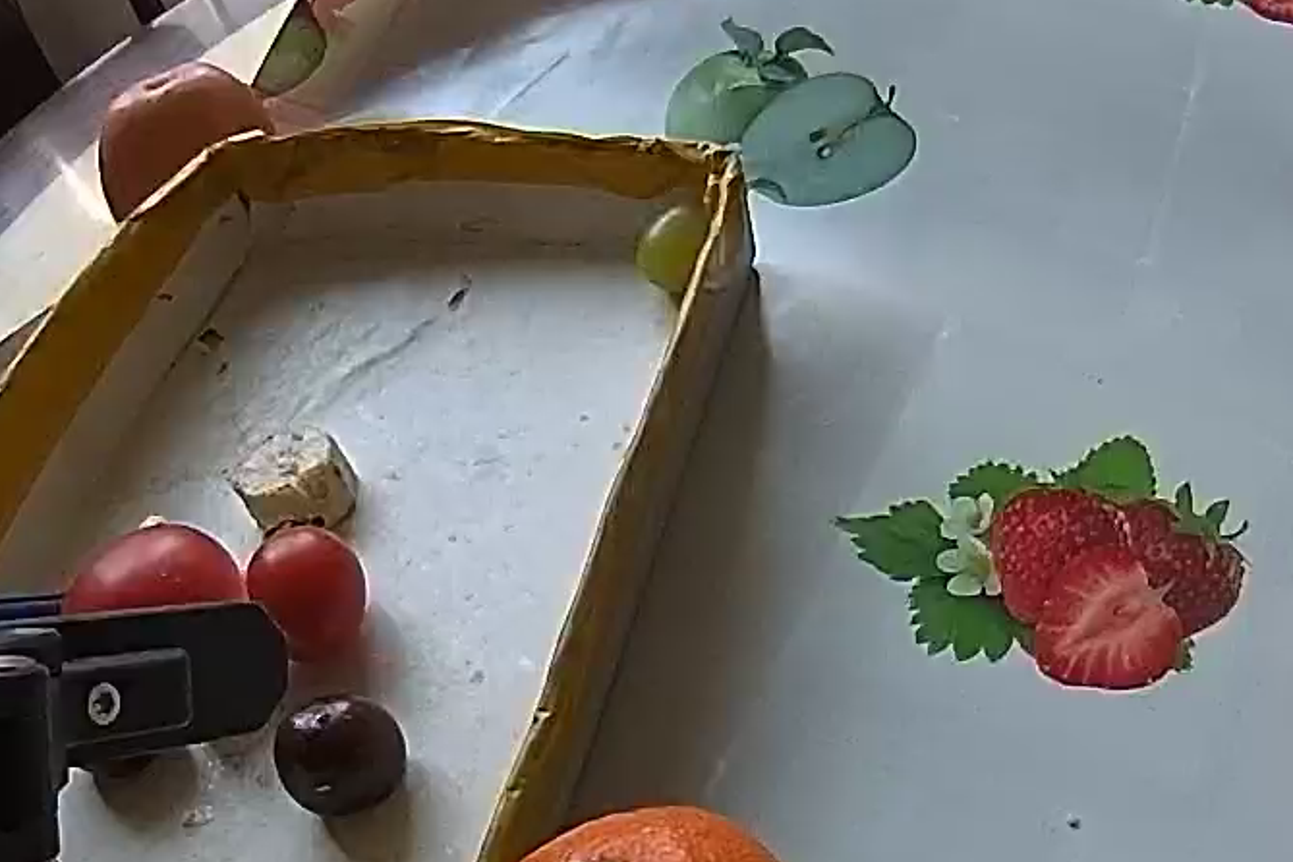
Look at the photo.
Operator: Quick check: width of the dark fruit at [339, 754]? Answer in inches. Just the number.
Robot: 1.1
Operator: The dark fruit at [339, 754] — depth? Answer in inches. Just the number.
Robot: 9.5
